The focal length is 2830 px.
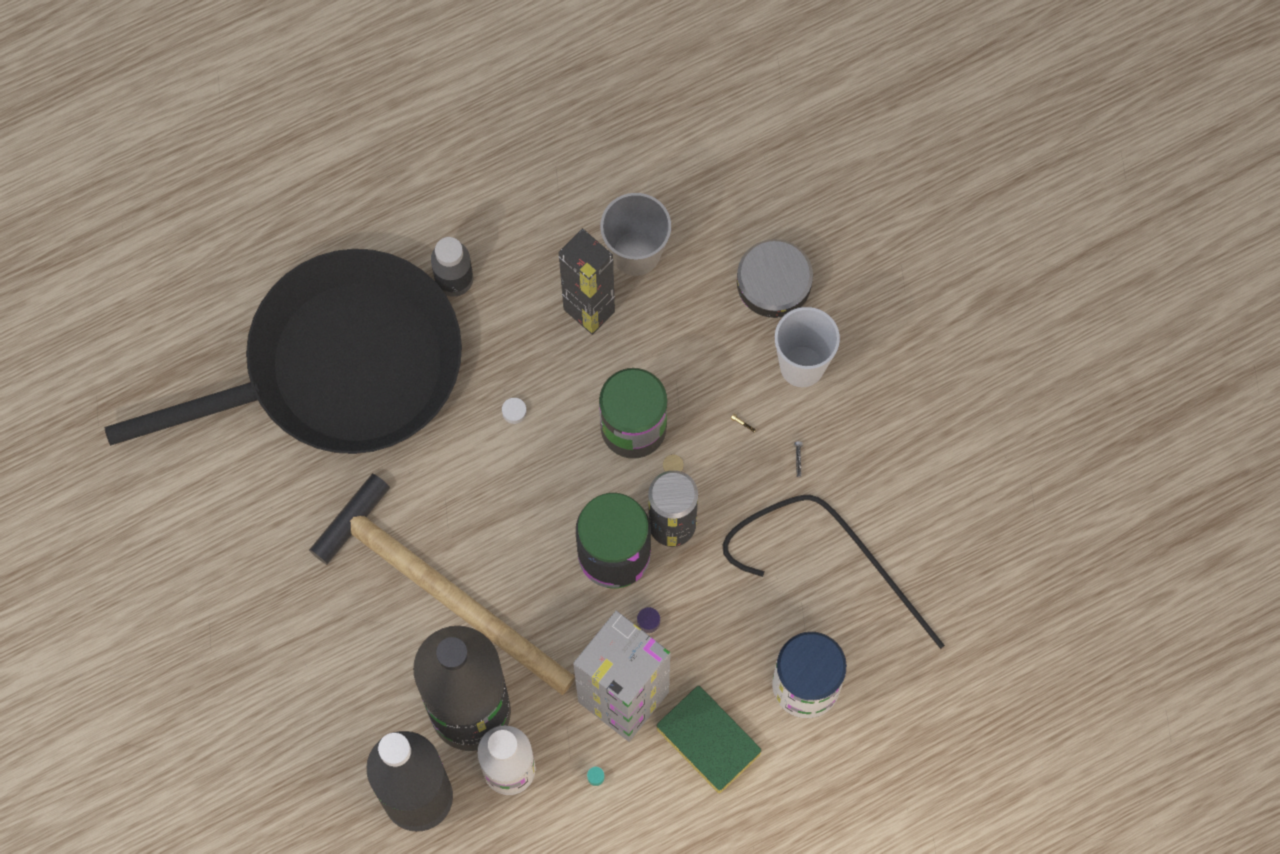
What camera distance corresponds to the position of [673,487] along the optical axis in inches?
118.55

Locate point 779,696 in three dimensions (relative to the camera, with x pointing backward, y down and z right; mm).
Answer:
(-3043, 289, 150)

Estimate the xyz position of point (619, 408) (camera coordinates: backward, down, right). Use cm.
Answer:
(-306.1, -2.0, -2.2)

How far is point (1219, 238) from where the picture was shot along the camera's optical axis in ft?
10.601

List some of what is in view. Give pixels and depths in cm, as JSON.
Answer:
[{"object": "can", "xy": [774, 278], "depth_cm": 318.2}]

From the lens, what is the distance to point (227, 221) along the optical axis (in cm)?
324.0

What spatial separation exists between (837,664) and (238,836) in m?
0.669

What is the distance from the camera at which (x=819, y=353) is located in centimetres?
318.3

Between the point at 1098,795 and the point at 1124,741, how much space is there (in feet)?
0.217

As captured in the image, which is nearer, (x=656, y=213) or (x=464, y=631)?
(x=464, y=631)

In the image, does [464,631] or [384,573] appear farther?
[384,573]

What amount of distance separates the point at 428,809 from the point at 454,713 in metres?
0.135

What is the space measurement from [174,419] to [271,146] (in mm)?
361

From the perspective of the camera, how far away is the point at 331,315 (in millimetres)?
3204

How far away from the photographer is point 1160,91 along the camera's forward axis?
3282 millimetres

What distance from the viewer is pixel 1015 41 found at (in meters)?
3.301

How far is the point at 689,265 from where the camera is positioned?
3.224 metres
